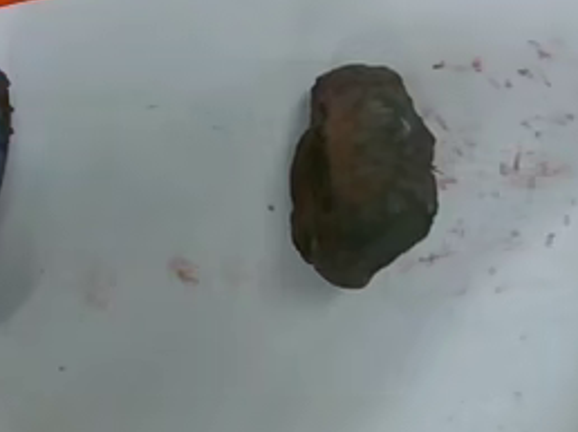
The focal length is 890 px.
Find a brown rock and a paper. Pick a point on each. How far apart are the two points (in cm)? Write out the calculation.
Brown rock: pixel (364, 171), depth ~ 11.1 cm
Paper: pixel (552, 430), depth ~ 14.1 cm
Difference in the image plane ~ 5.6 cm
Depth difference = 14.1 - 11.1 = 3.0 cm
Total distance = sqrt(difference in the image plane**2 + depth difference**2) = sqrt(5.6**2 + 3.0**2) = 6.4 cm
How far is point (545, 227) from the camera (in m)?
0.135
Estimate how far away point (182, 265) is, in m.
0.133
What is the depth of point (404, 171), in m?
0.111
